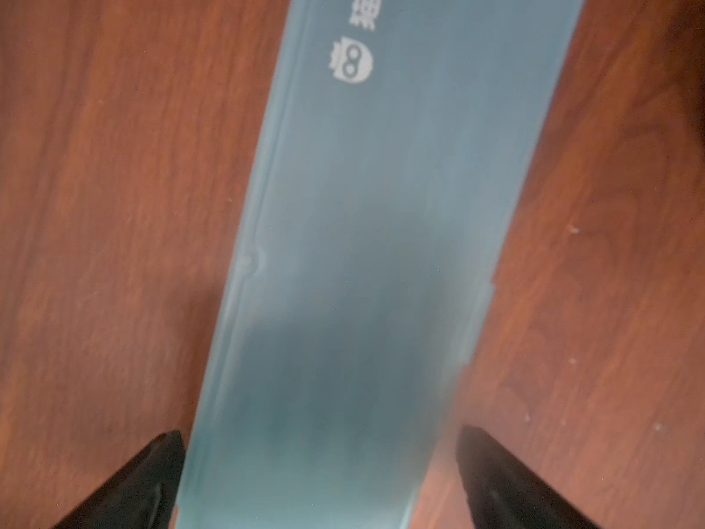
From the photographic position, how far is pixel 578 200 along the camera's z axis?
112mm

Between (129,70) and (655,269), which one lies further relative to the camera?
(655,269)

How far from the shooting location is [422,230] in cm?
10.0

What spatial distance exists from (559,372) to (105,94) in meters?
0.179

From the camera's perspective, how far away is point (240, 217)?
9.4cm

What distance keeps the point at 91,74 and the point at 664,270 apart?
0.670 feet

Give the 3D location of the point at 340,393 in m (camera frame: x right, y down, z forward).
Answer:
(-0.004, 0.041, 0.099)

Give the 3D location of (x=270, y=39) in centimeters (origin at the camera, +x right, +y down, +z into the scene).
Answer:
(-2.5, -6.5, 9.0)

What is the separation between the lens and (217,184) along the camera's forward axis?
92 millimetres

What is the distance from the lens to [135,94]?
8.5 centimetres

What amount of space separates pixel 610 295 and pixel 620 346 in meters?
0.020

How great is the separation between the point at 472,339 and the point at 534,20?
0.322 ft

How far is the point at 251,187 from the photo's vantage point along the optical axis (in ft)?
0.303

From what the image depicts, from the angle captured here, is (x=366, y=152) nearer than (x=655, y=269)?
Yes

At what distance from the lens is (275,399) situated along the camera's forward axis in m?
0.097

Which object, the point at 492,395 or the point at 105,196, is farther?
the point at 492,395

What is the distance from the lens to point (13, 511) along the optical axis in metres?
0.091
